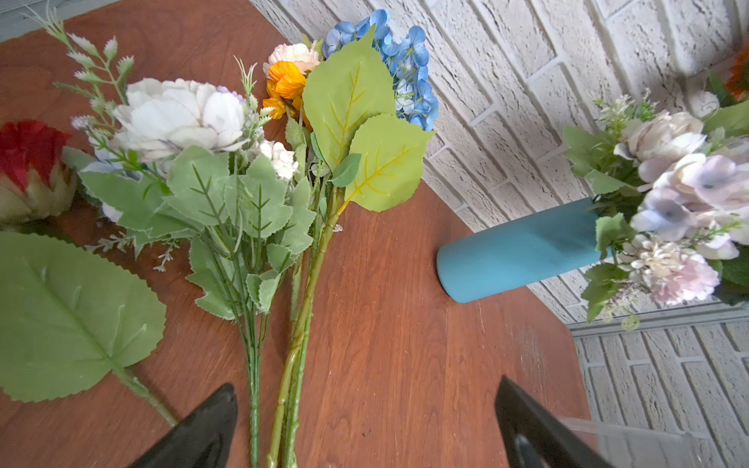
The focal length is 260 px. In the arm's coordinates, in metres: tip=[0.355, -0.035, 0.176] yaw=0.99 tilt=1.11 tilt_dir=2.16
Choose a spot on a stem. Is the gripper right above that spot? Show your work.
Stem: at (297, 337)
Going straight down, the gripper lands at: (234, 398)
Error right in the picture ≈ 0.031 m
Error up in the picture ≈ 0.042 m
Picture right, in the arm's axes = (cos(yaw), sin(yaw)) = (cos(0.99), sin(0.99)) = (0.549, 0.836)
Picture up, in the arm's axes = (-sin(yaw), cos(yaw)) = (-0.836, 0.549)
Move = error right × picture right + error up × picture up = 0.031 × (0.549, 0.836) + 0.042 × (-0.836, 0.549) = (-0.018, 0.049) m
Target = tip + move = (0.355, -0.035) + (-0.018, 0.049) = (0.337, 0.014) m
Distance to move = √((-0.018)² + 0.049²) = 0.052 m
Lined up (within 0.02 m)? 0.052 ≥ 0.02, so no
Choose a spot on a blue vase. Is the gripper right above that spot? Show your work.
Blue vase: at (542, 244)
Going straight down, the gripper lands at: (234, 398)
Error right in the picture ≈ 0.286 m
Error up in the picture ≈ 0.155 m
Picture right, in the arm's axes = (cos(yaw), sin(yaw)) = (cos(0.99), sin(0.99)) = (0.549, 0.836)
Picture up, in the arm's axes = (-sin(yaw), cos(yaw)) = (-0.836, 0.549)
Move = error right × picture right + error up × picture up = 0.286 × (0.549, 0.836) + 0.155 × (-0.836, 0.549) = (0.027, 0.324) m
Target = tip + move = (0.355, -0.035) + (0.027, 0.324) = (0.382, 0.289) m
Distance to move = √(0.027² + 0.324²) = 0.325 m
Lined up (within 0.02 m)? 0.325 ≥ 0.02, so no
